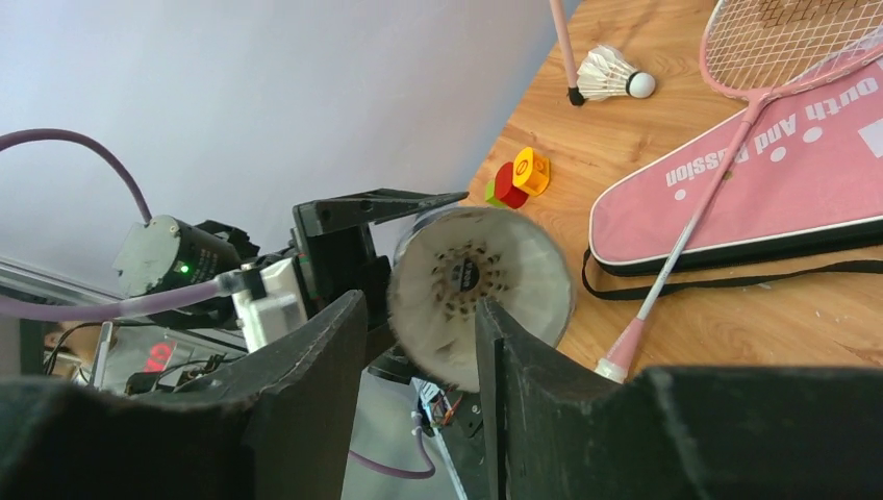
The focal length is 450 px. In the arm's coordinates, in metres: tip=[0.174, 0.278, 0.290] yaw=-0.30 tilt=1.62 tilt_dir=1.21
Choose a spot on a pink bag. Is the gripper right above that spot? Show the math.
Pink bag: at (799, 202)
Going straight down, the gripper lands at: (796, 469)
Gap right in the picture ≈ 0.089 m
Gap up in the picture ≈ 0.151 m
Picture right, in the arm's axes = (cos(yaw), sin(yaw)) = (cos(-0.30), sin(-0.30)) = (0.955, -0.296)
Picture up, in the arm's axes = (-sin(yaw), cos(yaw)) = (0.296, 0.955)
Move = gap right × picture right + gap up × picture up = 0.089 × (0.955, -0.296) + 0.151 × (0.296, 0.955) = (0.130, 0.118) m
Target = tip + move = (0.174, 0.278) + (0.130, 0.118) = (0.304, 0.396) m
Distance to move = √(0.130² + 0.118²) = 0.176 m
Lined up (within 0.02 m)? 0.176 ≥ 0.02, so no
